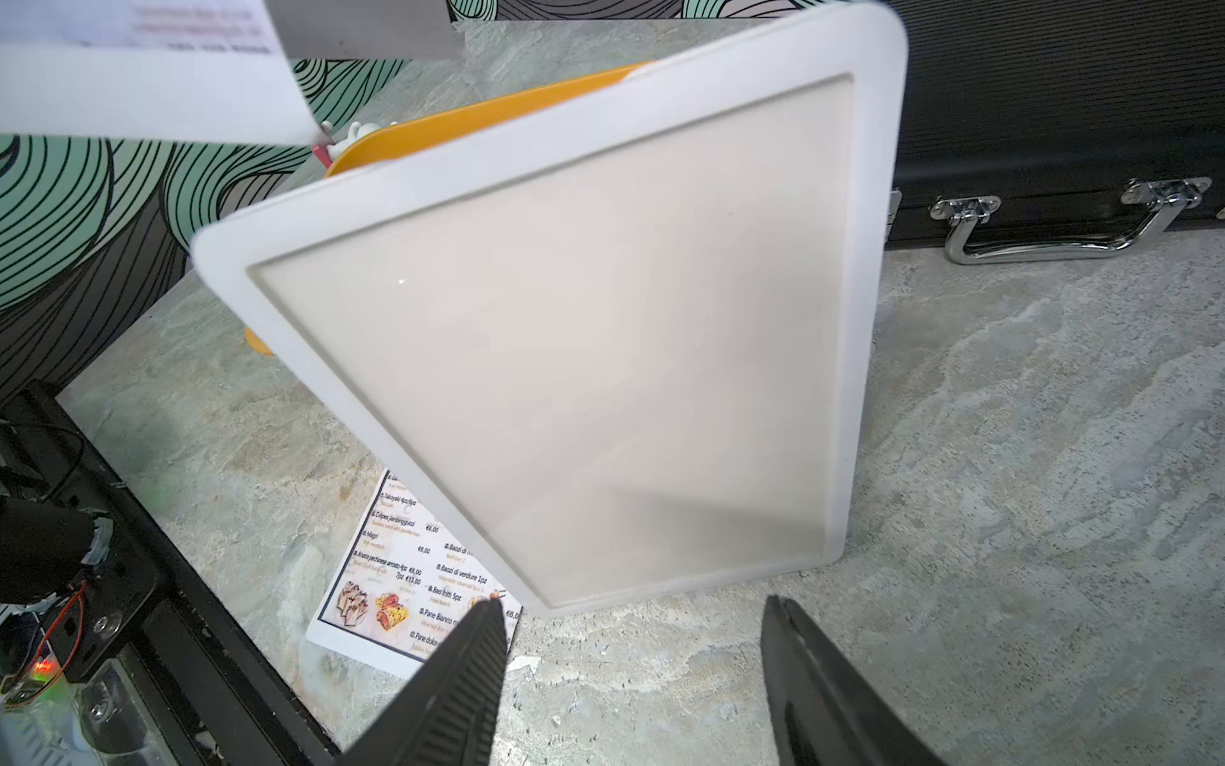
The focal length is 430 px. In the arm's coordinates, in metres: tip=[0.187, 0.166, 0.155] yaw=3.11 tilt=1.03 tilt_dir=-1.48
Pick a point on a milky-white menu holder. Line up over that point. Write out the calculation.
Milky-white menu holder: at (598, 333)
Going straight down, the gripper lands at: (685, 648)
Gap right in the picture ~ -0.005 m
Gap up in the picture ~ 0.068 m
Picture right, in the arm's axes = (cos(yaw), sin(yaw)) = (cos(3.11), sin(3.11)) = (-1.000, 0.032)
Picture up, in the arm's axes = (-sin(yaw), cos(yaw)) = (-0.032, -1.000)
Move = gap right * picture right + gap up * picture up = -0.005 * (-1.000, 0.032) + 0.068 * (-0.032, -1.000) = (0.003, -0.068) m
Target = tip + move = (0.187, 0.166) + (0.003, -0.068) = (0.190, 0.098) m
Distance to move = sqrt(0.003**2 + (-0.068)**2) = 0.068 m
Already lined up (within 0.02 m)? 0.068 >= 0.02, so no
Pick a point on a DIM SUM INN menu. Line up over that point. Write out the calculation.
DIM SUM INN menu: at (397, 582)
Going straight down, the gripper lands at: (685, 648)
Gap right in the picture ~ -0.178 m
Gap up in the picture ~ 0.033 m
Picture right, in the arm's axes = (cos(yaw), sin(yaw)) = (cos(3.11), sin(3.11)) = (-1.000, 0.032)
Picture up, in the arm's axes = (-sin(yaw), cos(yaw)) = (-0.032, -1.000)
Move = gap right * picture right + gap up * picture up = -0.178 * (-1.000, 0.032) + 0.033 * (-0.032, -1.000) = (0.177, -0.039) m
Target = tip + move = (0.187, 0.166) + (0.177, -0.039) = (0.364, 0.127) m
Distance to move = sqrt(0.177**2 + (-0.039)**2) = 0.181 m
Already lined up (within 0.02 m)? 0.181 >= 0.02, so no
